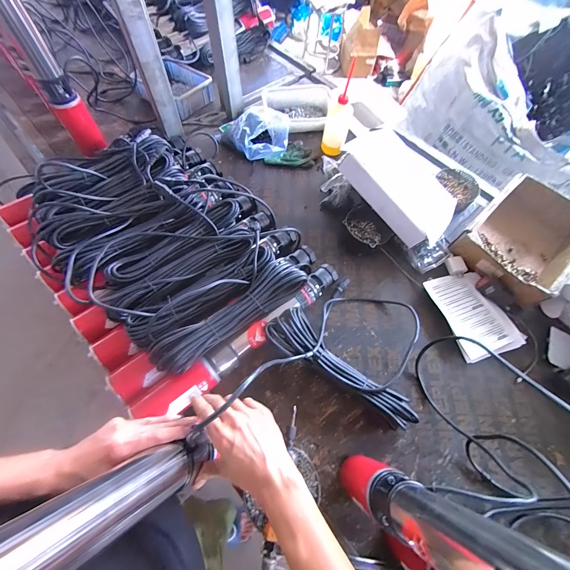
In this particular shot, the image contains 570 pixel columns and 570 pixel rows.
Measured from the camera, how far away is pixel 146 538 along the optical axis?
0.362m

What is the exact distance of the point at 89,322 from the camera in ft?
1.961

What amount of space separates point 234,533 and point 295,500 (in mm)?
1176

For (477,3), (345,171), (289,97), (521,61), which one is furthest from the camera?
(521,61)

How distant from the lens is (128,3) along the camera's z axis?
2.088ft

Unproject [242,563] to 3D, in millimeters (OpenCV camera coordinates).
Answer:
(-172, 1139, 1136)

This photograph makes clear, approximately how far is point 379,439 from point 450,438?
15.8cm

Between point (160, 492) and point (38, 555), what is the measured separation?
0.131m

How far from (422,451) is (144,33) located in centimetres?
117.0

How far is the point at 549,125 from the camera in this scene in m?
1.843

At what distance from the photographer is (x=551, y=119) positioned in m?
1.824

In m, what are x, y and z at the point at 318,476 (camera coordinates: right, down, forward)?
(0.065, 0.373, 0.540)

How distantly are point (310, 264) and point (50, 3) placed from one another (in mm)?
1910

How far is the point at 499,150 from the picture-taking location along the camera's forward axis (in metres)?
1.388

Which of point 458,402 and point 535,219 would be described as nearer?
point 458,402

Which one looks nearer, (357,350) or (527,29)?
(357,350)

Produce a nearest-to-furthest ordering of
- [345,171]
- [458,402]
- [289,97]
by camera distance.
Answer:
1. [458,402]
2. [345,171]
3. [289,97]

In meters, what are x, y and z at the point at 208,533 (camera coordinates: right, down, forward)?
(-0.152, 0.492, 0.551)

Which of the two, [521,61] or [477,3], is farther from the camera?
[521,61]

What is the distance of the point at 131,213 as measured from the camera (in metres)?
0.680

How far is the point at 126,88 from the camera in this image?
1.110m

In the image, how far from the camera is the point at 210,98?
1.065 metres

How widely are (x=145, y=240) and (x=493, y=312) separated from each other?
0.885 m
